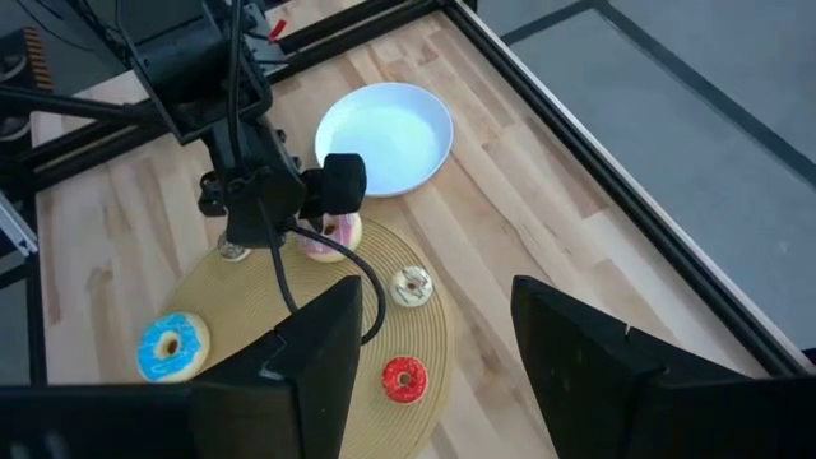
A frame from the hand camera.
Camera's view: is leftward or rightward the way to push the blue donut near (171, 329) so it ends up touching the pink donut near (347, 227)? Rightward.
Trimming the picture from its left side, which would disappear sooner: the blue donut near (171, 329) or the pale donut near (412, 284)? The blue donut.
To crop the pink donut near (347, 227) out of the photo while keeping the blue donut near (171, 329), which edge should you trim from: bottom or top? Top.
